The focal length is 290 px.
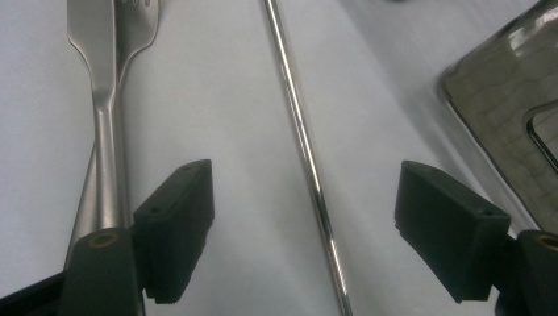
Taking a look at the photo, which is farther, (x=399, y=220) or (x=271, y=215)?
(x=271, y=215)

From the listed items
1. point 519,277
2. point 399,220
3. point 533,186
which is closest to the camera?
point 519,277

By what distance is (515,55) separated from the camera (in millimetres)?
106

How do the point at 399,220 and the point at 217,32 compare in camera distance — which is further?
the point at 217,32

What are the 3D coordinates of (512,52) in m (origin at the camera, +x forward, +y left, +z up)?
(0.107, -0.088, 0.040)

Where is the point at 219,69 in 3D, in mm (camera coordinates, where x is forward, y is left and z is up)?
(149, 31, 46)

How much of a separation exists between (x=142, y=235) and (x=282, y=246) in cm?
8.6

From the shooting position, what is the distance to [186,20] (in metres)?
0.15

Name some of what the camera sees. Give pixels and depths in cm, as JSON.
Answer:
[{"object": "fork", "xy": [136, 26], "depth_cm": 14.8}]

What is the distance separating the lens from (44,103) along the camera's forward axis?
0.472ft

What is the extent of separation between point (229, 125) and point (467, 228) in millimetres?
111

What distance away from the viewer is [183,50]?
0.491 ft

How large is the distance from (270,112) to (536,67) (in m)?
0.11

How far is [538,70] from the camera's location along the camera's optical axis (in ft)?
0.33

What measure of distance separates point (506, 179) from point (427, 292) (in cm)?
7.0

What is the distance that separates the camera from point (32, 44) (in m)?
0.15

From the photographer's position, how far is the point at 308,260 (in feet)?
0.46

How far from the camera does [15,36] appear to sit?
0.483 feet
